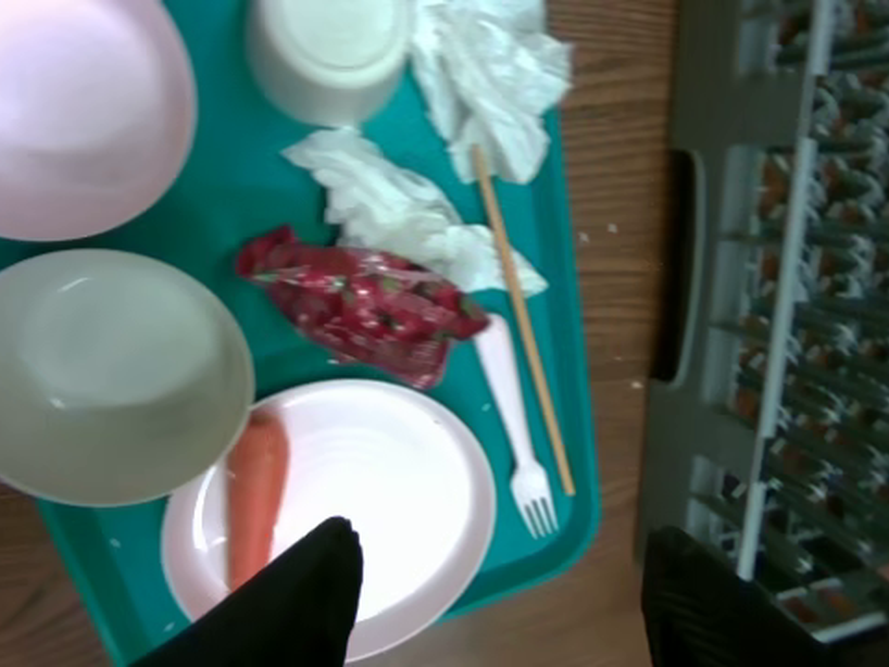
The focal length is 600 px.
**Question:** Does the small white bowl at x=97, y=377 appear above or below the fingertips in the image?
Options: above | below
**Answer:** above

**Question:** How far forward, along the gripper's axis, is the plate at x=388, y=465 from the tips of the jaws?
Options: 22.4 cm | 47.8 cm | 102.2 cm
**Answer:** 22.4 cm

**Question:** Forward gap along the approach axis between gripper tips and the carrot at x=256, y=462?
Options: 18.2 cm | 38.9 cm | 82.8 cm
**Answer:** 18.2 cm

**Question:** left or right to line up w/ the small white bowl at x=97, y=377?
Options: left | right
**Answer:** left

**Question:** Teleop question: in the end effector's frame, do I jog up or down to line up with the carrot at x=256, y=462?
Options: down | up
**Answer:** down

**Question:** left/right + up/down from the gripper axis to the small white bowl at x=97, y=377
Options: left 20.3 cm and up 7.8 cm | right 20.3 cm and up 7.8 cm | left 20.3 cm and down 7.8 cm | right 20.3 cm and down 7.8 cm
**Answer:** left 20.3 cm and down 7.8 cm

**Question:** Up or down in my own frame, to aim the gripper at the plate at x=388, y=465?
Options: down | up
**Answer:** down

